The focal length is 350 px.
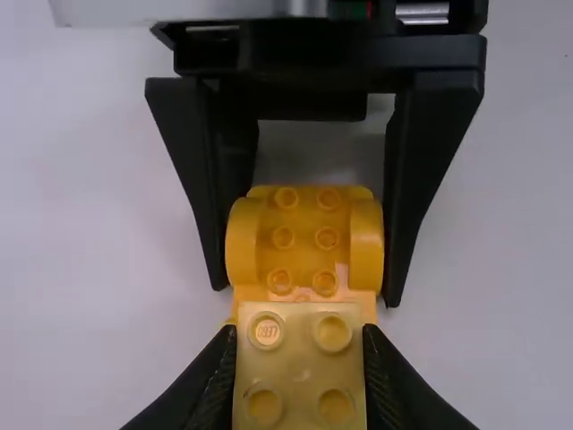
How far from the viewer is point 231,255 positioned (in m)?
0.121

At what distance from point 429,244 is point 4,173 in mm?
217

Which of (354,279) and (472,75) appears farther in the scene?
(354,279)

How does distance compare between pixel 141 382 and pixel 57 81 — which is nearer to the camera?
pixel 141 382

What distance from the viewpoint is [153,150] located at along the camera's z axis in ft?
0.586

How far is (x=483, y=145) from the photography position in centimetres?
15.9

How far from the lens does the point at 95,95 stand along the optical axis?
0.649ft

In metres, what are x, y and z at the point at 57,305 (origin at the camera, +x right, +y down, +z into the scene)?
(-0.105, 0.038, 0.153)

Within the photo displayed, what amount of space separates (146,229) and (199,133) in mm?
70

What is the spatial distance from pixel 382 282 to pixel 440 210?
0.046 m

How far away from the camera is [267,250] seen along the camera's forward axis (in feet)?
0.415

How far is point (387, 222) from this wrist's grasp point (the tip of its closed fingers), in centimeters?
5.1

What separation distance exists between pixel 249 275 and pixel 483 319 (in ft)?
0.296

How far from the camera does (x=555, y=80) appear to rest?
16.8 cm

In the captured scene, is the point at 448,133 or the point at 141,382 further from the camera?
the point at 141,382

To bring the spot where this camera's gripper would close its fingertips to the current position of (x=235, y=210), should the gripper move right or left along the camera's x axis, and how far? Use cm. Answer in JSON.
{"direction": "left", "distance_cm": 2.2}

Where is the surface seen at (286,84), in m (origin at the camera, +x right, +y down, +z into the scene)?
(-0.003, -0.046, 0.121)

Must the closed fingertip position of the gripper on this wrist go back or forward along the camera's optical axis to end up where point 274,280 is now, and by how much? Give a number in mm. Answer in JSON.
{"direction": "forward", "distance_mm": 28}

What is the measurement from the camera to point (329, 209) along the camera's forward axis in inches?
5.09

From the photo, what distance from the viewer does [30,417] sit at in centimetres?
13.7

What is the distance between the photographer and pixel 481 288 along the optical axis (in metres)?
0.137

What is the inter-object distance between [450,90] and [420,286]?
0.253ft

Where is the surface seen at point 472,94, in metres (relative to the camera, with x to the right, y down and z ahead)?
(0.048, -0.033, 0.093)

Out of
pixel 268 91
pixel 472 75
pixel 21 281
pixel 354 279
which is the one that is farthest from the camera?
pixel 21 281

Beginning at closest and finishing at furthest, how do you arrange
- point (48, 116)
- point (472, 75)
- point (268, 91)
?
point (472, 75), point (268, 91), point (48, 116)

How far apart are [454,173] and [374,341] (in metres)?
0.104

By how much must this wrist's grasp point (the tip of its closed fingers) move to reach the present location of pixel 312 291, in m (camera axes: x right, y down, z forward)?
(0.006, -0.009, 0.026)
